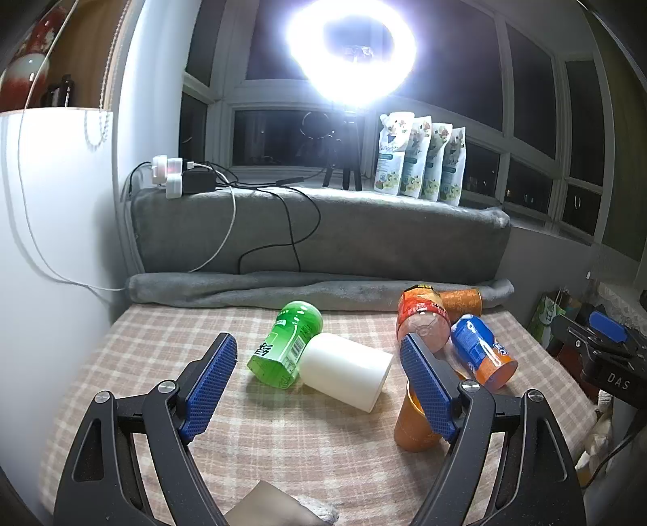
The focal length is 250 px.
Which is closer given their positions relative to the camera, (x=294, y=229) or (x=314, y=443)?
(x=314, y=443)

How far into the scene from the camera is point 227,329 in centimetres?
37.8

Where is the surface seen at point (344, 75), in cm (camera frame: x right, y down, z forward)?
(5.4, -41.1, 40.8)

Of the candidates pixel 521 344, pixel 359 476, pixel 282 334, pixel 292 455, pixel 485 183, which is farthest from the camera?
pixel 485 183

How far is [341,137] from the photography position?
0.450 meters

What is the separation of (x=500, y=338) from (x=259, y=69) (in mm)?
1335

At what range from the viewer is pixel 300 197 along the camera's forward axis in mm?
417

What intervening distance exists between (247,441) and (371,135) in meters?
1.230

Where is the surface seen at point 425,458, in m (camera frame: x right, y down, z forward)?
(0.115, 0.205, 0.193)

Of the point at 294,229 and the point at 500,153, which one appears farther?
the point at 500,153

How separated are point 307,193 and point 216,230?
178mm

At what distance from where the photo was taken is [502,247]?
1.576 ft

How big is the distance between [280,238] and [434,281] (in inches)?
13.20

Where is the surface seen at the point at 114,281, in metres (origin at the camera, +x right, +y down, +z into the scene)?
(-0.437, 0.027, 0.399)

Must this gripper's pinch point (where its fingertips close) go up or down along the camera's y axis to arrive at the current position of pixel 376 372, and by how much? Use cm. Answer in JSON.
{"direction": "down", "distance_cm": 7.2}

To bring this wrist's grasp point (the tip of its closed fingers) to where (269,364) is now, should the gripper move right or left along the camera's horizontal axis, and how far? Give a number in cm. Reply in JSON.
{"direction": "left", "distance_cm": 5.7}

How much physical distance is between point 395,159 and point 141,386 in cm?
68.3

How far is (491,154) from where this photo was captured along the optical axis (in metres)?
1.125

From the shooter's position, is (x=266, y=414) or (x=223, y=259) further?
(x=223, y=259)

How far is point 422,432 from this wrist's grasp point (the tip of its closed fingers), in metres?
0.160

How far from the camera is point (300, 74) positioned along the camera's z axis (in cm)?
89.8

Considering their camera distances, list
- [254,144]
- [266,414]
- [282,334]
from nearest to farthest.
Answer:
[266,414] < [282,334] < [254,144]

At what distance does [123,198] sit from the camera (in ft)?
1.266

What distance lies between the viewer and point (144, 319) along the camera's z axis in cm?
36.3

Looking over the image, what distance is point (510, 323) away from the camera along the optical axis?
417 mm

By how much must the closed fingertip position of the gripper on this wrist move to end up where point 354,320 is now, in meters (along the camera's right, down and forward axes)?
(0.062, 0.055, 0.299)

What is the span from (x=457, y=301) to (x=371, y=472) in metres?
0.330
